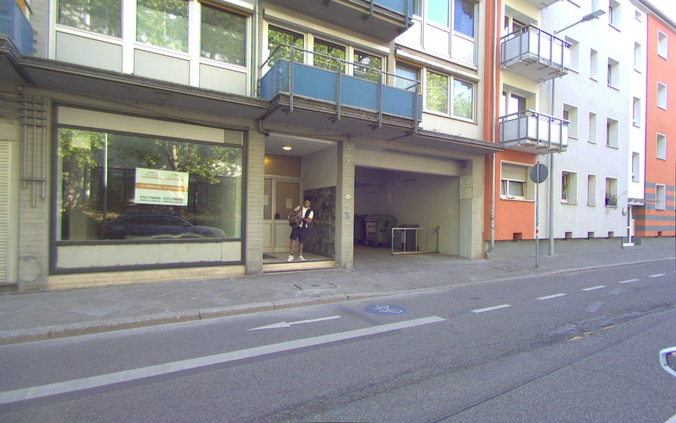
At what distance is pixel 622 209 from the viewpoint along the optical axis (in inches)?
685

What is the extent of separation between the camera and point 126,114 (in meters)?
6.98

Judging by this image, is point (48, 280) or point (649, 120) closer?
point (48, 280)

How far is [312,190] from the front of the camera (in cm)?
1068

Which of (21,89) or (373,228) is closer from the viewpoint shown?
(21,89)

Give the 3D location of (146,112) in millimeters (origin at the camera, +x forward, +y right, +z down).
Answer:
(7165, -4003, -2022)

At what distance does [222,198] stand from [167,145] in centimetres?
204

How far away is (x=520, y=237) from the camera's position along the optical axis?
13.7 meters

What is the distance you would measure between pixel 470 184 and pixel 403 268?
4.46 m

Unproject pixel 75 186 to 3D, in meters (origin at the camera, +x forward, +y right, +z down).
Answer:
(10.71, -8.20, -0.82)

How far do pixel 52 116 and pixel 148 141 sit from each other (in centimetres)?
170

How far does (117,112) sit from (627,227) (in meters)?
23.6

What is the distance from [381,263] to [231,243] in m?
4.26

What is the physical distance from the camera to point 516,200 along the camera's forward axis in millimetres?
13183

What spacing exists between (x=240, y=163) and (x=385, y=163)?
470 centimetres

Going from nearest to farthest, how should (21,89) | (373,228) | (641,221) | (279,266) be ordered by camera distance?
(21,89) → (279,266) → (373,228) → (641,221)

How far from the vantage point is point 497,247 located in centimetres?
1289

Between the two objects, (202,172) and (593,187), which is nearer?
(202,172)

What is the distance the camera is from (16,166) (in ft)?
19.9

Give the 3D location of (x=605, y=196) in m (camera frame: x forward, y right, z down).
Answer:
(16.51, 12.60, -0.80)

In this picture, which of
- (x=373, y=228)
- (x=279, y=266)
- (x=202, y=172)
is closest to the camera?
(x=279, y=266)

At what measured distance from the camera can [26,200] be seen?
6.16 metres

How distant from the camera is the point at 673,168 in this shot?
68.9 ft
